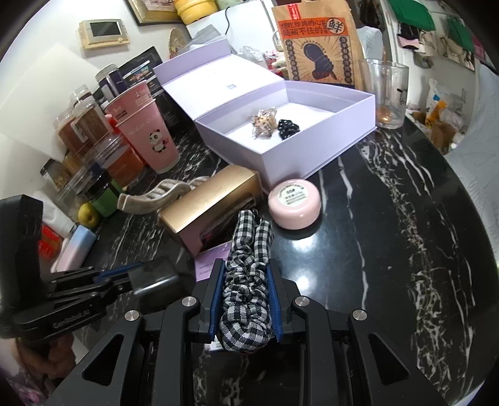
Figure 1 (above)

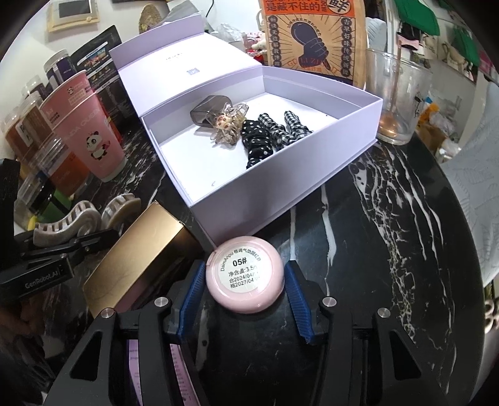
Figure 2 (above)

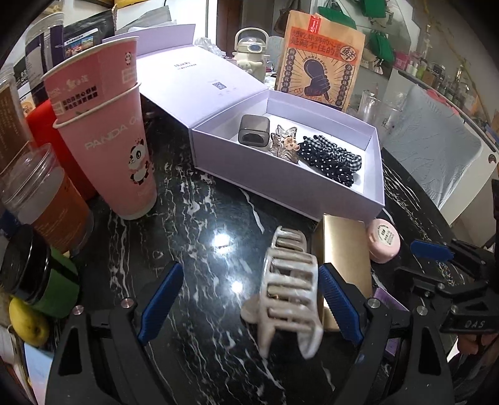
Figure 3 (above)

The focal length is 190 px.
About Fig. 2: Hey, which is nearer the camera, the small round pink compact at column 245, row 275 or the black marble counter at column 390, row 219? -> small round pink compact
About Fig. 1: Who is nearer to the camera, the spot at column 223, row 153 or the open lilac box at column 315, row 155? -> open lilac box at column 315, row 155
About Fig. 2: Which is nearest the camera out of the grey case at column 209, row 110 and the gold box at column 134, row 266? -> gold box
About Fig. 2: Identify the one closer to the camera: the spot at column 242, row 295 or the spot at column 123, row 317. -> spot at column 123, row 317
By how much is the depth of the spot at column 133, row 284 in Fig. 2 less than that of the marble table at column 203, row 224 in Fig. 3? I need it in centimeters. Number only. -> 9.2
